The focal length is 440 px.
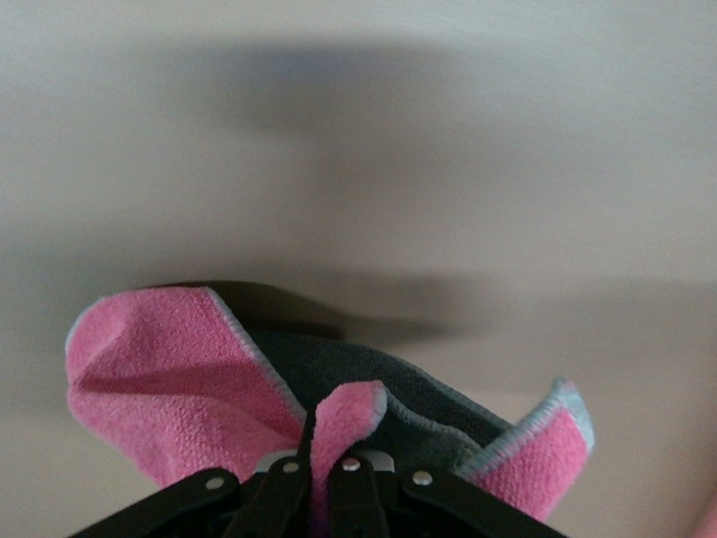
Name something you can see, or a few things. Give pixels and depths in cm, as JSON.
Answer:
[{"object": "cloth", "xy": [168, 386], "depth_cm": 18.3}]

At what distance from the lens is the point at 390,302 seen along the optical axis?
0.742 ft

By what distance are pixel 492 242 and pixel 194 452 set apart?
0.508 ft

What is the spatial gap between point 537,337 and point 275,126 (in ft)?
0.555

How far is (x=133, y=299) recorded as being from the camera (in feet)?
0.667

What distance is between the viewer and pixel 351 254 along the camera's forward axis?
0.711ft

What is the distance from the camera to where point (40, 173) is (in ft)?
0.688

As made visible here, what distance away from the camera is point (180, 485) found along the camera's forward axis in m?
0.108

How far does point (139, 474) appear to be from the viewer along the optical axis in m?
0.295

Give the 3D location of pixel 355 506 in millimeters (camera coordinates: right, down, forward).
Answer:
(-1, 51, 93)

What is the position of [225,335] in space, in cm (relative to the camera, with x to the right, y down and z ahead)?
(-5.9, 2.8, 18.9)

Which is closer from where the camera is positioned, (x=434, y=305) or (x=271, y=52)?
(x=271, y=52)

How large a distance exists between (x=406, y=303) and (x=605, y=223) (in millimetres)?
102

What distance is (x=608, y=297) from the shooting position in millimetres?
216

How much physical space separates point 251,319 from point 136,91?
0.403ft

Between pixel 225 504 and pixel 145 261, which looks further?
pixel 145 261

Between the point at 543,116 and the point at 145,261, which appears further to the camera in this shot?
the point at 145,261

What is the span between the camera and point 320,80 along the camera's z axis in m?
0.183
